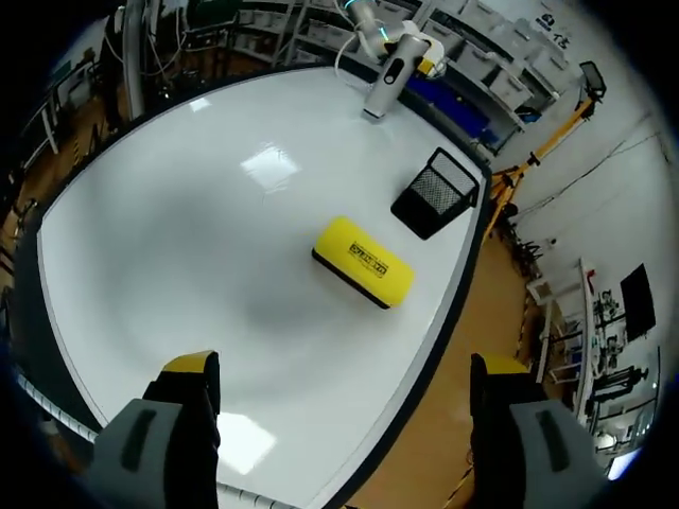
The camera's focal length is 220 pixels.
What's the real length of the yellow eraser, longest dimension?
A. 10.8 cm
B. 7.5 cm
A
Tell me how far into the scene the yellow eraser sits, measured from the camera.
A. 192.2 cm
B. 94.3 cm
C. 22.7 cm
D. 46.2 cm
C
